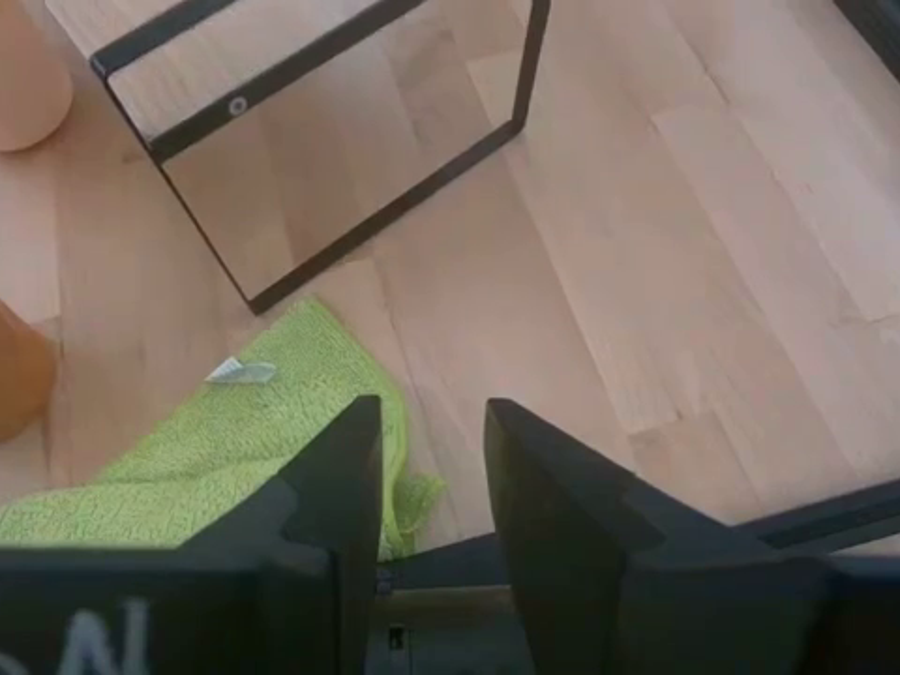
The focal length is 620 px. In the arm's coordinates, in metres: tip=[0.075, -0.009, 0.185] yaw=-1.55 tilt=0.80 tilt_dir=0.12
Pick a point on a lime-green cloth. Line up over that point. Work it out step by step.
Lime-green cloth: at (207, 450)
Where the gripper would land: (439, 553)
Error right in the image ~ -0.116 m
Error up in the image ~ 0.049 m
Image right, in the arm's axes = (cos(yaw), sin(yaw)) = (cos(-1.55), sin(-1.55)) = (0.021, -1.000)
Image up, in the arm's axes = (-sin(yaw), cos(yaw)) = (1.000, 0.021)
Move = error right * image right + error up * image up = -0.116 * (0.021, -1.000) + 0.049 * (1.000, 0.021) = (0.047, 0.117) m
Target = tip + move = (0.075, -0.009) + (0.047, 0.117) = (0.122, 0.108) m
Distance to move = sqrt(0.047**2 + 0.117**2) = 0.126 m
Lined up already (within 0.02 m)? 0.126 >= 0.02, so no
